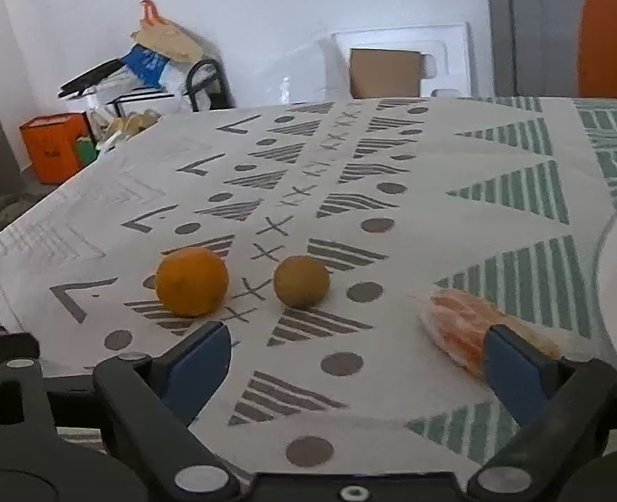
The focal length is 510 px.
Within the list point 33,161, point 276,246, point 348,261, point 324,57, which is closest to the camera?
point 348,261

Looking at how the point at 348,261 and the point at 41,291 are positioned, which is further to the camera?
the point at 41,291

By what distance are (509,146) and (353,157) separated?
0.384ft

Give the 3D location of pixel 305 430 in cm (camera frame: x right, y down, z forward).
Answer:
(-0.2, 7.2, 20.0)

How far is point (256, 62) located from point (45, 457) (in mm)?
1904

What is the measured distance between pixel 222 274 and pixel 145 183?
0.203m

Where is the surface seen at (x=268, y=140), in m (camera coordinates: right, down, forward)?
(-0.035, -0.096, 0.445)

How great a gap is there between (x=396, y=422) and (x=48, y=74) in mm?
2616

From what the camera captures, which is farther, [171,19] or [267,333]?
[171,19]

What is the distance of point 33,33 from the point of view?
6.969 feet

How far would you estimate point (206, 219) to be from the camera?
33.9cm

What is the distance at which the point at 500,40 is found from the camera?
1.438 metres

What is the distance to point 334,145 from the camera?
40.9cm

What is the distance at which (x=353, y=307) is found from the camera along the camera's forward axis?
25.2 cm

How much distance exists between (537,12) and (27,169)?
2558 millimetres

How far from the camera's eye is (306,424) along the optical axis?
0.662 ft

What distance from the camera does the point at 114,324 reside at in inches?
10.94

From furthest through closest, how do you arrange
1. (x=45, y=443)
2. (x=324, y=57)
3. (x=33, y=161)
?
(x=33, y=161) > (x=324, y=57) > (x=45, y=443)

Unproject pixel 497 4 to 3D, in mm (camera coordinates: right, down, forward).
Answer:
(570, -749, 1373)

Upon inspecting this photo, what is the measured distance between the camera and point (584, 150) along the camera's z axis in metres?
0.318

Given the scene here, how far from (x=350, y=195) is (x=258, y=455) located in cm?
18.4

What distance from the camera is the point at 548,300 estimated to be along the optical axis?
220 mm

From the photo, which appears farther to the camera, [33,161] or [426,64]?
[33,161]
